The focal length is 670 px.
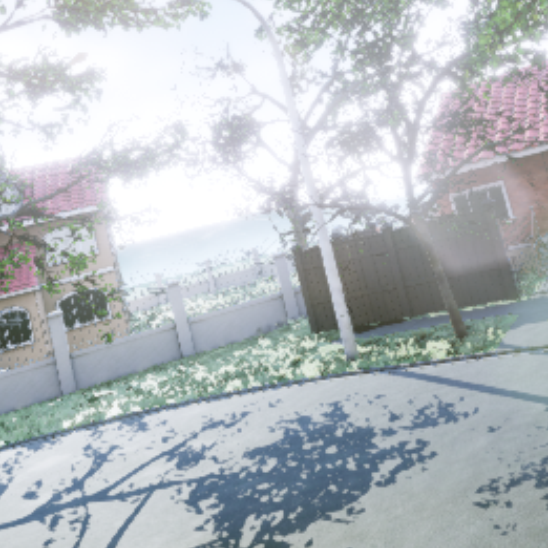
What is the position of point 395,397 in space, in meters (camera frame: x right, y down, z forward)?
(2.23, 2.06, 12.32)

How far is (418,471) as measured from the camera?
8928 mm

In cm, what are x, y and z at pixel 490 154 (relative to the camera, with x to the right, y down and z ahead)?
(726, -401, 2134)

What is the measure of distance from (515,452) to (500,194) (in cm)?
1497

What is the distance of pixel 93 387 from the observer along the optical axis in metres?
22.6

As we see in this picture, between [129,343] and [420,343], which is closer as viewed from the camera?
[420,343]

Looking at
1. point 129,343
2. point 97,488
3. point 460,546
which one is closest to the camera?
point 460,546

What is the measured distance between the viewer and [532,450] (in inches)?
333

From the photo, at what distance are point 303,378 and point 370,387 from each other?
8.33 ft

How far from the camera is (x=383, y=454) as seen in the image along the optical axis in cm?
986

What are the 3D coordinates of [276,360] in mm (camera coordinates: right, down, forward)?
(196, 2051, 18509)

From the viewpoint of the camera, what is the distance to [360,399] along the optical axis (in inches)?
506

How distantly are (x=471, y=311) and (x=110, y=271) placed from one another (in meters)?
20.3

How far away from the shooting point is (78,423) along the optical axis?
1812 centimetres

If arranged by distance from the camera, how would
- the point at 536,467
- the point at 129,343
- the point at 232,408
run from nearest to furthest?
the point at 536,467
the point at 232,408
the point at 129,343

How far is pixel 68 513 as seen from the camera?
11.6 metres

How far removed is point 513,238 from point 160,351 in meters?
12.2

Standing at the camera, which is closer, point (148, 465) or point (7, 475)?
point (148, 465)

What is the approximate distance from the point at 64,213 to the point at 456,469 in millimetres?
26719

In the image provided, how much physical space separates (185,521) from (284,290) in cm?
1469

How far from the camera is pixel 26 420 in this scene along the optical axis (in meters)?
20.0

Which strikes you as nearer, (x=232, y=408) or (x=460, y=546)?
(x=460, y=546)

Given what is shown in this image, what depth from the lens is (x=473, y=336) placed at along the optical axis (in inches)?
574
